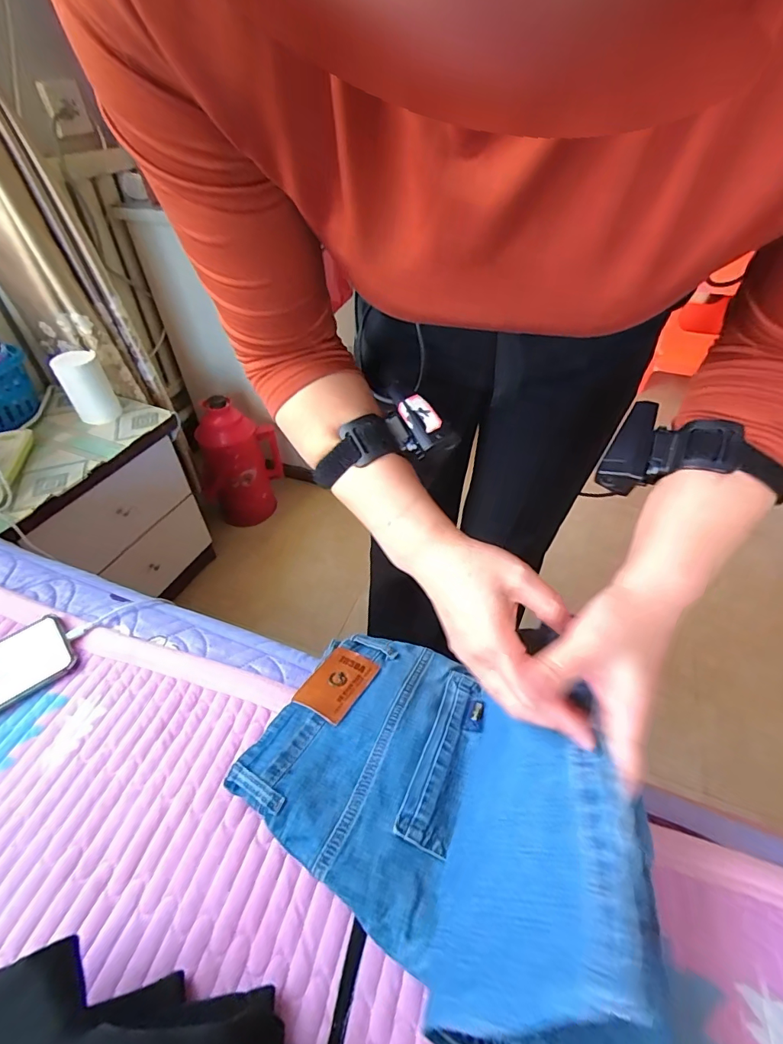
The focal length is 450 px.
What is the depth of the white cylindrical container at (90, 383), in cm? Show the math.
Opposite edges: (68, 351), (108, 424)
Physical size: about 16.2 cm
Size in pixels = sqrt((108 - 68)^2 + (424 - 351)^2) = 83 px
Distance from the camera = focal length * physical size / size in pixels = 450 * 16.2 / 83 = 87.8 cm
